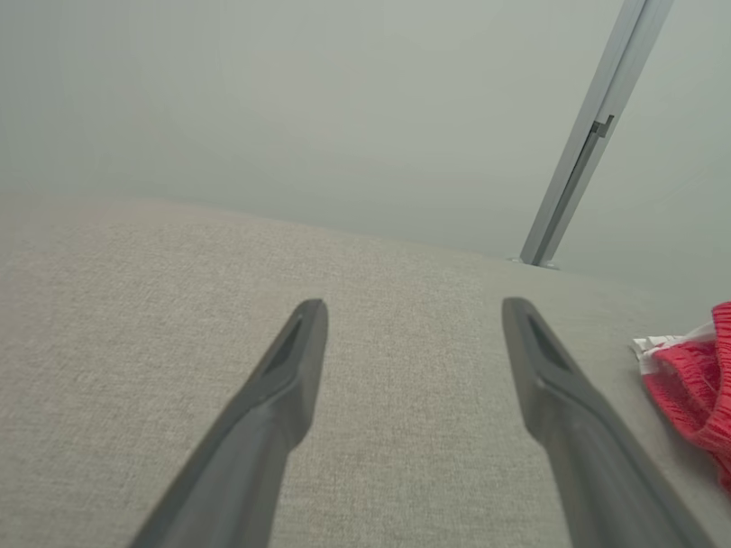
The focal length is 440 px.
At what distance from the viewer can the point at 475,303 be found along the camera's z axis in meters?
0.346

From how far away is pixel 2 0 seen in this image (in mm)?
535

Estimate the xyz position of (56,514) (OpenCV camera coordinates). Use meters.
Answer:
(-0.112, 0.088, 0.178)

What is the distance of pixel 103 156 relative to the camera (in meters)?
0.651

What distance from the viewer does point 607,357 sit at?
0.309m

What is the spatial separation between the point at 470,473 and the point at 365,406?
61 millimetres

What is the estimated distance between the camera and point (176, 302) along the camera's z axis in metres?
0.291

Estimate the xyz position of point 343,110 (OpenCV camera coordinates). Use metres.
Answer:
(-0.030, -0.226, 0.619)

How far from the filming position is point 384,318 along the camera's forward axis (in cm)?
30.8

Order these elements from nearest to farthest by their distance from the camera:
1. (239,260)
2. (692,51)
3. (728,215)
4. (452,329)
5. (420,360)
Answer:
1. (420,360)
2. (452,329)
3. (239,260)
4. (692,51)
5. (728,215)

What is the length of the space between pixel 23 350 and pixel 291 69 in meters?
0.469

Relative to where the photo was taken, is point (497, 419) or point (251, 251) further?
point (251, 251)

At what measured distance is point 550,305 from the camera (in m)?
0.361

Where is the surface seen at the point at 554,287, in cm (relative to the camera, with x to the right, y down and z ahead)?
(17.3, 1.4, 39.4)

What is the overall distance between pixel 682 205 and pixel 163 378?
0.813 metres

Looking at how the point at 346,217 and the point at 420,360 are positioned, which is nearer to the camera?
the point at 420,360

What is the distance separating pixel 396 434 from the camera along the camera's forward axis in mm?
226

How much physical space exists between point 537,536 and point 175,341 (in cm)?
20.7

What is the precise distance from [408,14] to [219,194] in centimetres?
36.8

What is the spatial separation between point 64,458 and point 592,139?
72.0 centimetres

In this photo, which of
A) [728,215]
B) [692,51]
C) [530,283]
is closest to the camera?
[530,283]

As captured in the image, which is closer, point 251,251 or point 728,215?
point 251,251

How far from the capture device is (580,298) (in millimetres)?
382
